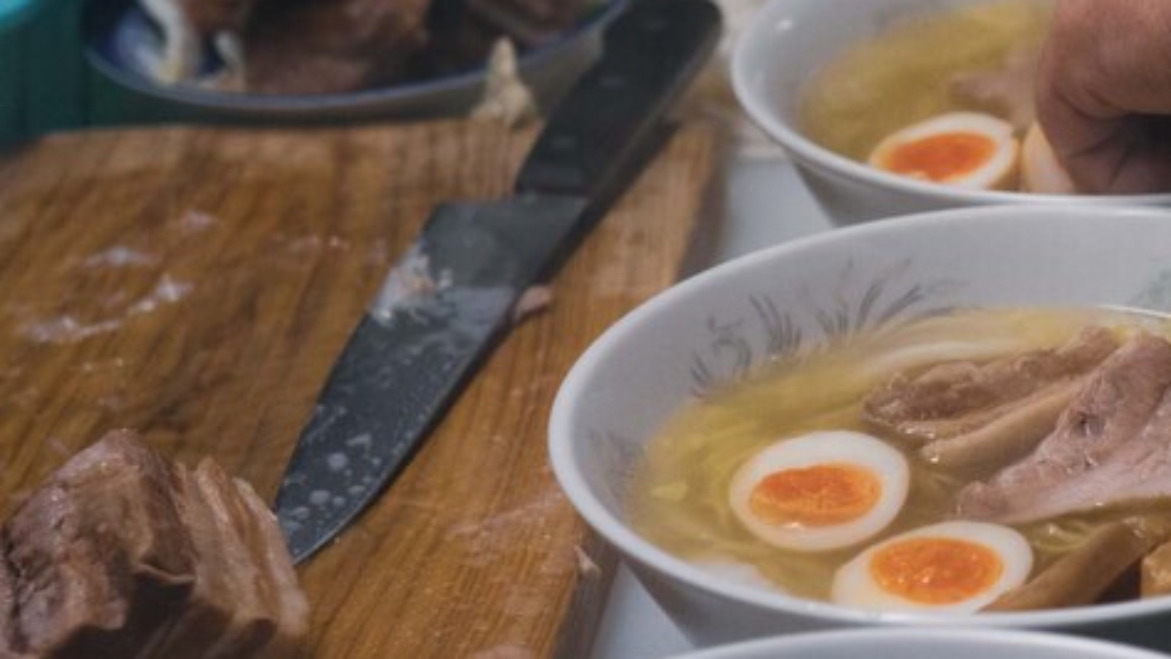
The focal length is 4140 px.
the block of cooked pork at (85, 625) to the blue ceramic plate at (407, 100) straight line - 0.298 meters
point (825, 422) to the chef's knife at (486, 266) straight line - 0.131 meters
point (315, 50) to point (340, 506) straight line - 0.233 meters
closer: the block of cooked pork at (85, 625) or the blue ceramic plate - the block of cooked pork
